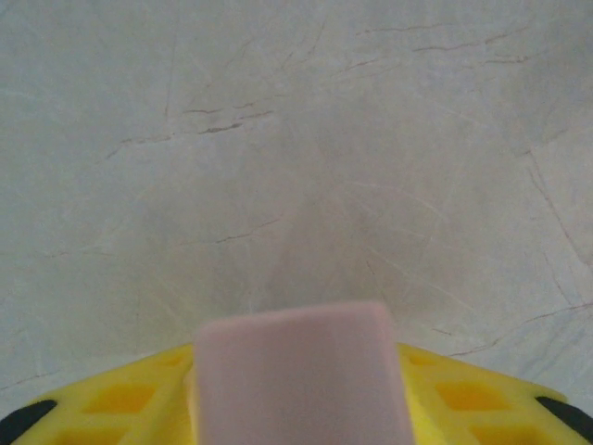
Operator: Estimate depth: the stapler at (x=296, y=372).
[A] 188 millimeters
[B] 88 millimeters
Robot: [B] 88 millimeters
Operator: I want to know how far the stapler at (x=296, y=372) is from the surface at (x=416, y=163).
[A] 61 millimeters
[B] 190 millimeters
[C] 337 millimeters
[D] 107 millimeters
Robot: [A] 61 millimeters
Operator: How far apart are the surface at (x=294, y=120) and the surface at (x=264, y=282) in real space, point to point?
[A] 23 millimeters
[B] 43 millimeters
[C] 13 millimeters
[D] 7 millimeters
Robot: [B] 43 millimeters
